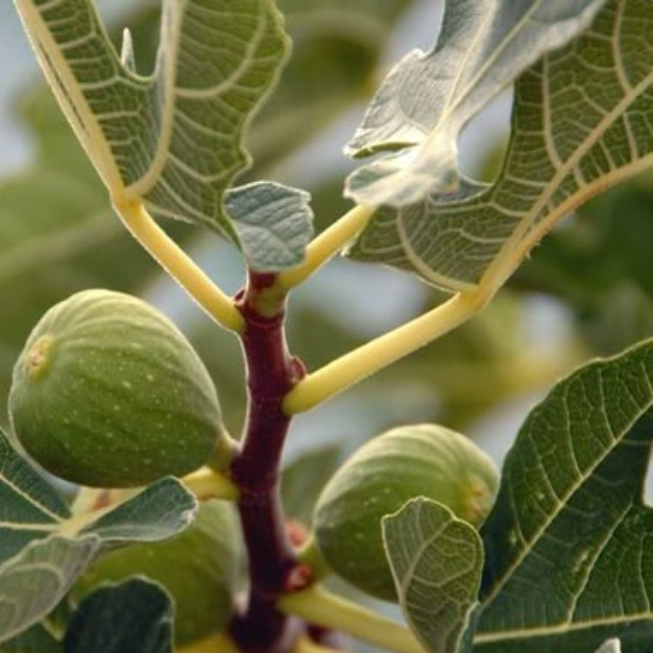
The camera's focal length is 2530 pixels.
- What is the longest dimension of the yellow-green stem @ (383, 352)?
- 4.3 centimetres
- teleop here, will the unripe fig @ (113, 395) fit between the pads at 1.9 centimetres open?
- No
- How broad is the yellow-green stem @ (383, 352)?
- 0.5 centimetres
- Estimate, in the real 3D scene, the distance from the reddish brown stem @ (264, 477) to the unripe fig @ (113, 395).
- 3.8 centimetres
